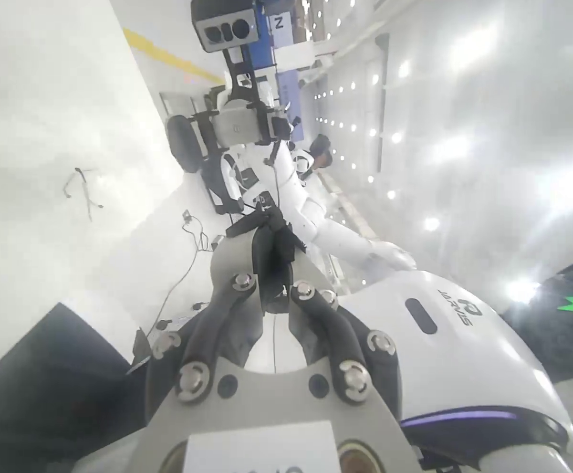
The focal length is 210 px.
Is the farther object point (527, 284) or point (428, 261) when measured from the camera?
point (428, 261)

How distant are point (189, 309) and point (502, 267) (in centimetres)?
483.9

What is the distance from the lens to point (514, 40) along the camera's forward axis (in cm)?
310.5

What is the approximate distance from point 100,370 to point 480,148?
522.8 centimetres

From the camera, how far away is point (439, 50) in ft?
13.060

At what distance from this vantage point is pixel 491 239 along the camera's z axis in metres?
3.783

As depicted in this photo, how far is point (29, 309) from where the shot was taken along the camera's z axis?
0.801ft

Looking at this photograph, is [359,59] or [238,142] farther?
[359,59]

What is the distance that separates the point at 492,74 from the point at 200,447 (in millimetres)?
5266

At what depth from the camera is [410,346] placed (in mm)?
346

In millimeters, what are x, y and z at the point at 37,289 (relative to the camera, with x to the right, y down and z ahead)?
(-311, 65, 255)

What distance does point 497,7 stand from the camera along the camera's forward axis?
319.5 cm

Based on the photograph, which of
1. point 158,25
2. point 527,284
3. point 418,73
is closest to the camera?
point 158,25

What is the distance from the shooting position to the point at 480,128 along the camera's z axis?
3.637 meters

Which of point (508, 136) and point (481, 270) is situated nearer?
point (508, 136)

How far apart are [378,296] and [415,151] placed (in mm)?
5528

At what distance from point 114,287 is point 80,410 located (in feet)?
2.394

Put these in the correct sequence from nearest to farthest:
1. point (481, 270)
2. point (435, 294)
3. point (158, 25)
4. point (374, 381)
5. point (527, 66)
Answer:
point (374, 381) → point (435, 294) → point (158, 25) → point (527, 66) → point (481, 270)

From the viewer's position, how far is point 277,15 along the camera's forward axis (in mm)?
4795

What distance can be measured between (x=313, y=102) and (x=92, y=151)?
7.512m

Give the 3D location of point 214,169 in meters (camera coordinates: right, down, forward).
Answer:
(-0.804, -0.746, 2.334)

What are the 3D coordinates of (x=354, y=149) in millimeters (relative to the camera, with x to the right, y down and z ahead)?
(2090, -2721, 6681)

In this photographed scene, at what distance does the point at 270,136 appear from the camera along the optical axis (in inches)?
10.05
